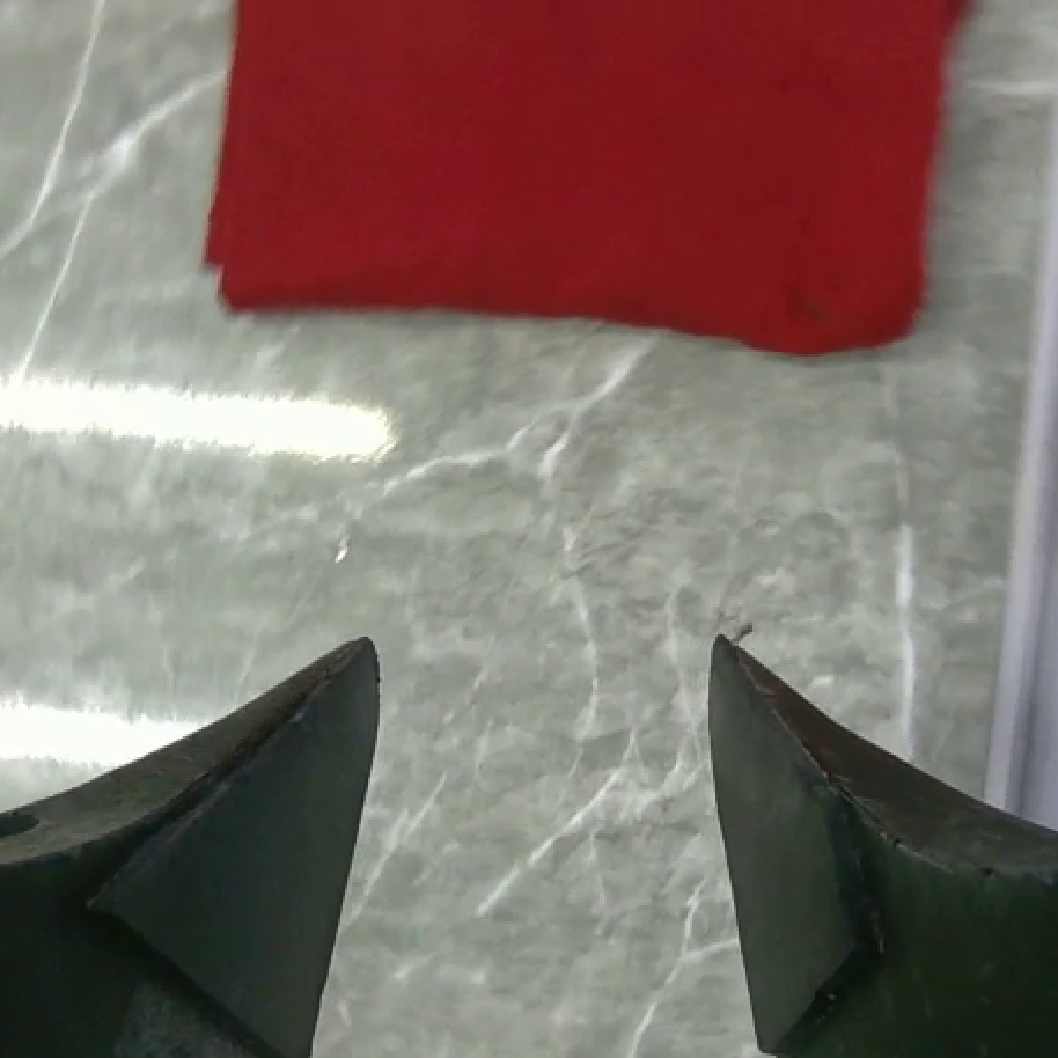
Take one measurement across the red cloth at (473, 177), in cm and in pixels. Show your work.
True size ≈ 26.4 cm
Edge pixels: (221, 177), (929, 177)
Size in pixels = 929 - 221 = 708 px
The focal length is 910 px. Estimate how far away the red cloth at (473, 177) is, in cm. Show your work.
Distance = focal length · true size / size in pixels = 910 · 26.4 / 708 = 33.9 cm
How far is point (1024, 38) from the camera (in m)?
0.348
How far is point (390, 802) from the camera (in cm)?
36.7
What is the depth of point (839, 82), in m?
0.321
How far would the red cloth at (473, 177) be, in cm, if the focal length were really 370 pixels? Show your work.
Distance = focal length · true size / size in pixels = 370 · 26.4 / 708 = 13.8 cm
